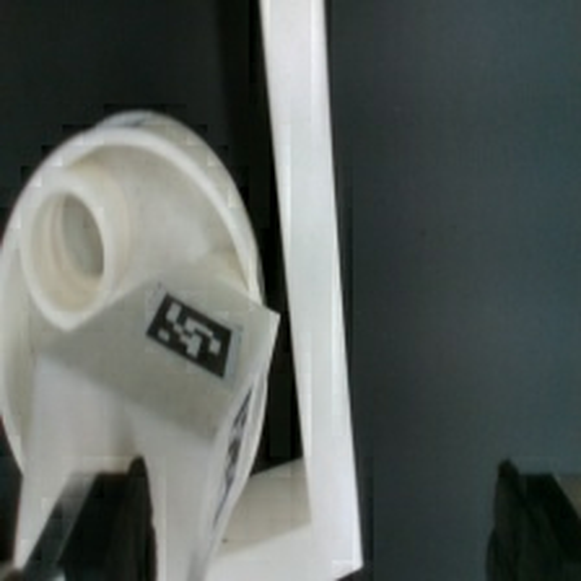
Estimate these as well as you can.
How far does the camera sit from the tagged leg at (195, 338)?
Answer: 4.3 in
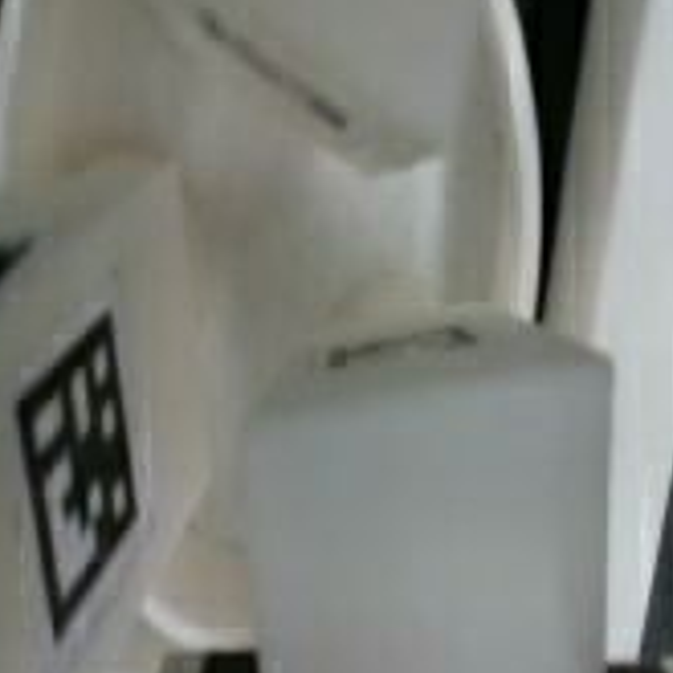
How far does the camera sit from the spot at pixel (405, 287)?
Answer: 5.7 in
